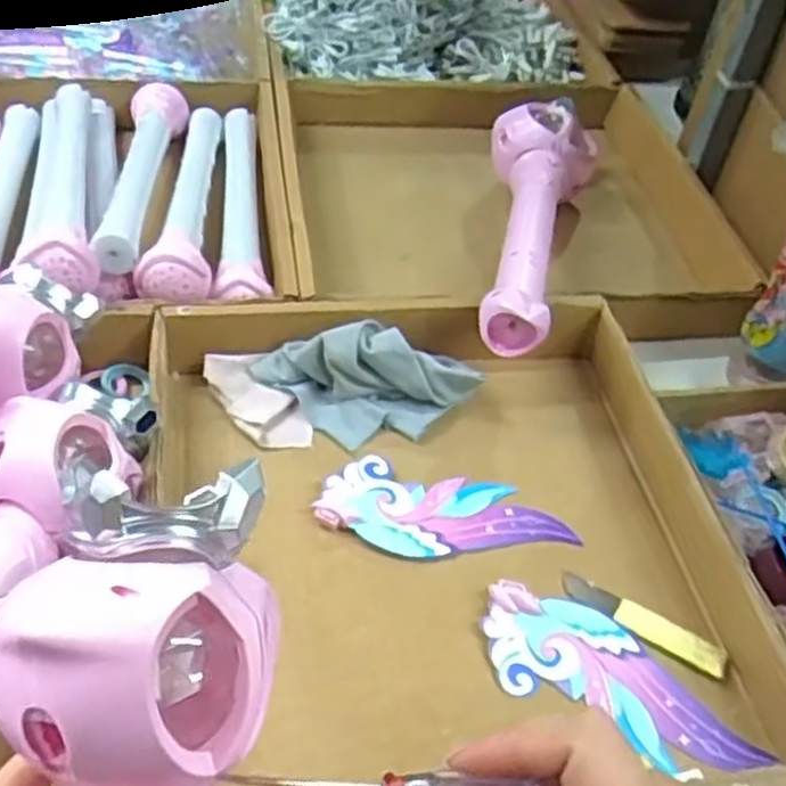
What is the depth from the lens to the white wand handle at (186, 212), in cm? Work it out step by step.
Edges: (199, 107), (186, 303)
Real size parallel to the image plane ~ 16.7 cm
Apparent size = sqrt((199 - 186)**2 + (303 - 107)**2) = 196 px
Focal length ~ 840 px
Distance from the camera = focal length * real size / apparent size = 840 * 16.7 / 196 = 71.6 cm
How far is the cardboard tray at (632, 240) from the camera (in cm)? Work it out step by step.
Edges: (294, 246), (755, 256)
Real size parallel to the image plane ~ 42.8 cm
Apparent size = sqrt((755 - 294)**2 + (256 - 246)**2) = 461 px
Distance from the camera = focal length * real size / apparent size = 840 * 42.8 / 461 = 78.0 cm
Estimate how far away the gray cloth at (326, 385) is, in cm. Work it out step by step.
Edges: (231, 417), (479, 371)
Real size parallel to the image plane ~ 18.1 cm
Apparent size = sqrt((479 - 231)**2 + (417 - 371)**2) = 252 px
Distance from the camera = focal length * real size / apparent size = 840 * 18.1 / 252 = 60.3 cm
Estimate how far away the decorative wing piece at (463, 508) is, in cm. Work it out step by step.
Edges: (322, 486), (582, 544)
Real size parallel to the image plane ~ 17.7 cm
Apparent size = sqrt((582 - 322)**2 + (544 - 486)**2) = 266 px
Distance from the camera = focal length * real size / apparent size = 840 * 17.7 / 266 = 55.9 cm
